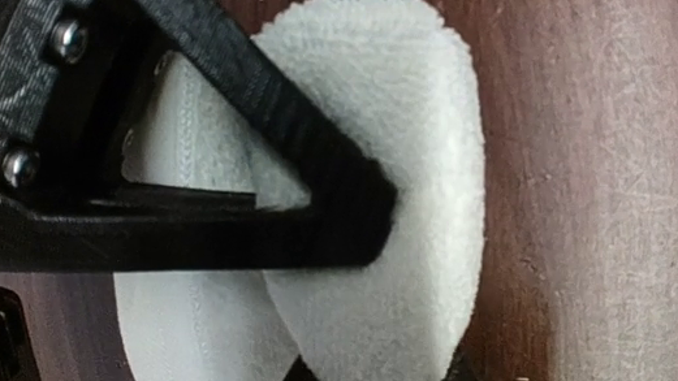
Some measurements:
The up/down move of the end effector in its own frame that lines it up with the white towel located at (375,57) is 7cm up.
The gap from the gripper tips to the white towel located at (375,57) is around 7cm.
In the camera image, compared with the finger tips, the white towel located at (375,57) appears higher.
